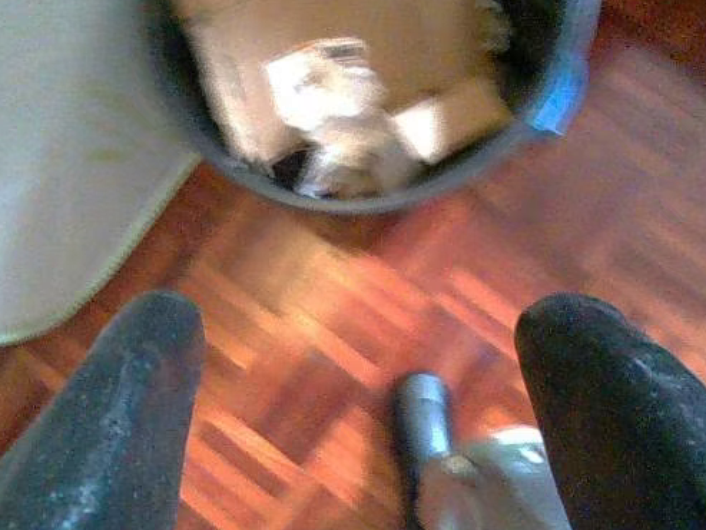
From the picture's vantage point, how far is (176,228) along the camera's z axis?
0.652 meters

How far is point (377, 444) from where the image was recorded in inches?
25.09

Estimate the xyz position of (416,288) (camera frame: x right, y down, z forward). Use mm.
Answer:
(67, 26, 637)

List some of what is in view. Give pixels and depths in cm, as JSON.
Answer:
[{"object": "bin", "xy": [562, 68], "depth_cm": 39.6}]

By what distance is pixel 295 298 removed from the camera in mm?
646

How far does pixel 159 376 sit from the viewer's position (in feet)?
0.234

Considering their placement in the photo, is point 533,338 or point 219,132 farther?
point 219,132

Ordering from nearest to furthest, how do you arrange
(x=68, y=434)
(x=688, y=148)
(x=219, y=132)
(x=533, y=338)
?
(x=68, y=434)
(x=533, y=338)
(x=219, y=132)
(x=688, y=148)

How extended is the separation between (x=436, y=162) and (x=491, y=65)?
0.088m

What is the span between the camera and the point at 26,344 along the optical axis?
2.208 feet

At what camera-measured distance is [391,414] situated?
63.3 centimetres

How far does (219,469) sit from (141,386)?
0.639 meters

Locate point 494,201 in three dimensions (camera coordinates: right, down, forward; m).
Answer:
(0.149, -0.067, 0.633)

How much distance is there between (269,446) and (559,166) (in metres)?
0.439

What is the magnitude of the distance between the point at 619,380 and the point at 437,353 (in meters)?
0.569

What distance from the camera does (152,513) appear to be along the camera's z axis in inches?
2.70

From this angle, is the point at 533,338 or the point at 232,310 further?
the point at 232,310

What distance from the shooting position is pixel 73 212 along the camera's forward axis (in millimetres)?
545
